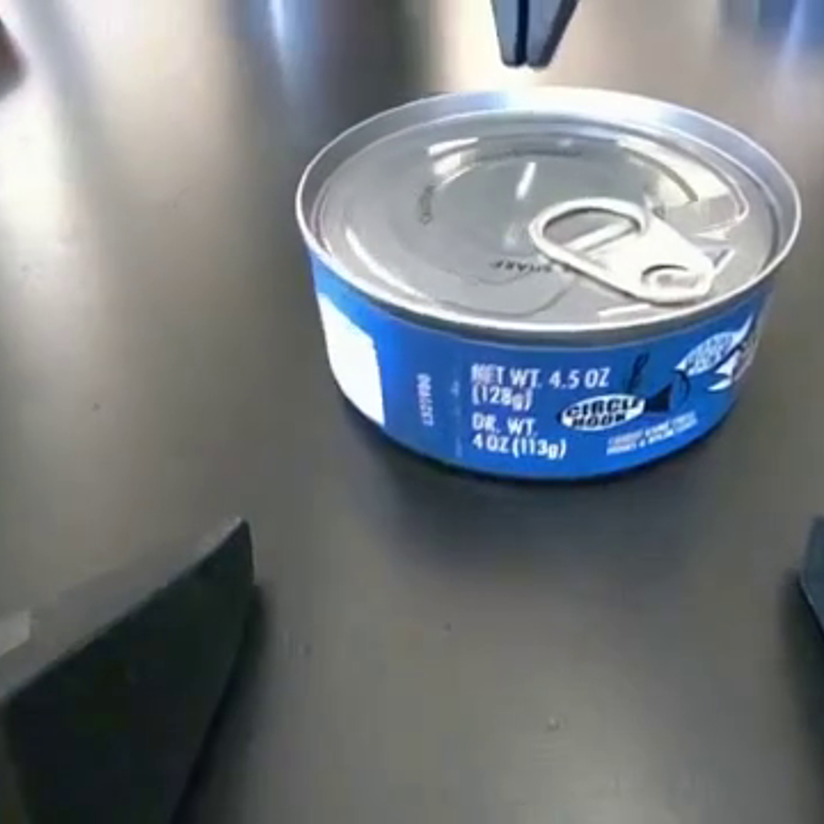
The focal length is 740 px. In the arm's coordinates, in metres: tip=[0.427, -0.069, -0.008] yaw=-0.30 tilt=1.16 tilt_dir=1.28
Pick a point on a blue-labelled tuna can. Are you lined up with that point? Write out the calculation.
Blue-labelled tuna can: at (545, 289)
Spot straight below the gripper: (532, 572)
Error right in the image ~ 0.002 m
Error up in the image ~ 0.029 m
Image right, in the arm's axes = (cos(yaw), sin(yaw)) = (cos(-0.30), sin(-0.30)) = (0.955, -0.296)
Image up, in the arm's axes = (-sin(yaw), cos(yaw)) = (0.296, 0.955)
Move = error right * image right + error up * image up = 0.002 * (0.955, -0.296) + 0.029 * (0.296, 0.955) = (0.010, 0.027) m
Target = tip + move = (0.427, -0.069) + (0.010, 0.027) = (0.437, -0.042) m
Length of the move = sqrt(0.010**2 + 0.027**2) = 0.029 m
Lined up (within 0.02 m)? 0.029 >= 0.02, so no
